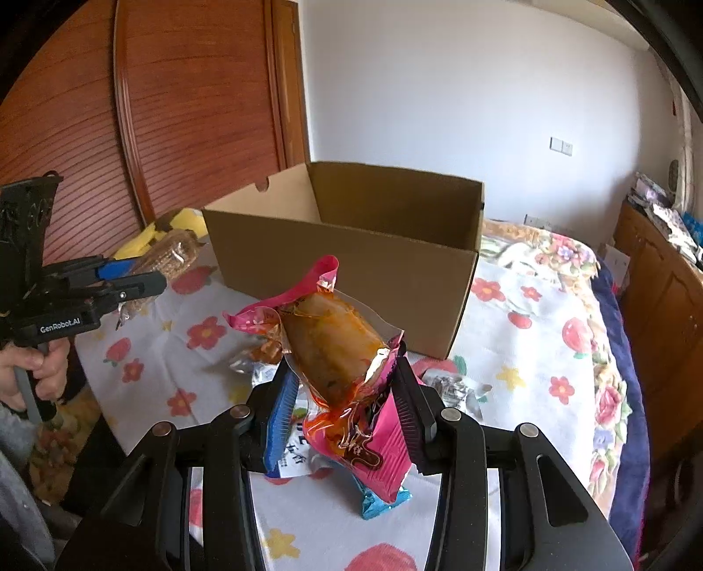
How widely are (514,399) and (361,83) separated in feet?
6.898

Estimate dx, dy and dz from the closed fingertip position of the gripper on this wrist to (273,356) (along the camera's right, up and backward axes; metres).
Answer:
(-0.065, -0.022, -0.103)

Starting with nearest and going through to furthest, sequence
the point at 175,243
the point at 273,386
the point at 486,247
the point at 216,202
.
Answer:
the point at 273,386, the point at 175,243, the point at 216,202, the point at 486,247

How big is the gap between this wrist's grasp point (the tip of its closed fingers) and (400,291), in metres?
0.106

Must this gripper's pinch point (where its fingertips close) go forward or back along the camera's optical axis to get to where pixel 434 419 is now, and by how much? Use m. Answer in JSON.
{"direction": "back", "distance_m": 0.059}

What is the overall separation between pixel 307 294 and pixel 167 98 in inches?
36.79

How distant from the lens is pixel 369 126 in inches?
69.16

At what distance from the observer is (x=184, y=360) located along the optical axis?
25.5 centimetres

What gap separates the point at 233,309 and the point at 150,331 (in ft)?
0.408

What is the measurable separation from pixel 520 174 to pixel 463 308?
71.52 inches

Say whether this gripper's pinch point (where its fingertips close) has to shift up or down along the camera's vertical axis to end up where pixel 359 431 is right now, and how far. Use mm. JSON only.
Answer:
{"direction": "down", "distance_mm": 23}

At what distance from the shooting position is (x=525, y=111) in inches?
44.98

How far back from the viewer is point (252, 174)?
101.9 centimetres

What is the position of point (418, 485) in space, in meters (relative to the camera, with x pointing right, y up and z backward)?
(0.054, -0.141, -0.155)

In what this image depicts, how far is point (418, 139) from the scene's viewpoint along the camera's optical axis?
1653 mm

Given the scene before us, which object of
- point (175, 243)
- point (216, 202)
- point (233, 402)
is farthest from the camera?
point (216, 202)

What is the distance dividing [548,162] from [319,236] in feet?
6.185

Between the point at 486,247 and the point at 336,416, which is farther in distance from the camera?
the point at 486,247

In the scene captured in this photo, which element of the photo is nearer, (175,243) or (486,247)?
(175,243)

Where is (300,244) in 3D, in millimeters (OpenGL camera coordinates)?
(-39, 42, -237)

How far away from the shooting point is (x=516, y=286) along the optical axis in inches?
13.01

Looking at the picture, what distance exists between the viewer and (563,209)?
1.363m

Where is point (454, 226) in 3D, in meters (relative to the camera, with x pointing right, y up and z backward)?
(0.167, 0.098, -0.381)

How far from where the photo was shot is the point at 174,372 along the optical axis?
0.241 meters

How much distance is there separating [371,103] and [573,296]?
192.3cm

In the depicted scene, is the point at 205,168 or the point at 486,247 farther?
the point at 486,247

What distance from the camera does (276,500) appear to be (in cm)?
14.9
